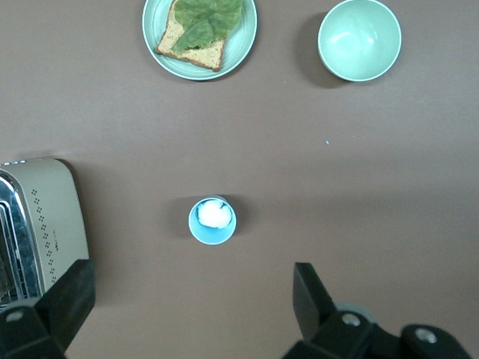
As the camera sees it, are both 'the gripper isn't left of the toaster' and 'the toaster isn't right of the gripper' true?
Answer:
yes
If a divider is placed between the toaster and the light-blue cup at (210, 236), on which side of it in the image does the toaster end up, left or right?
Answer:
left
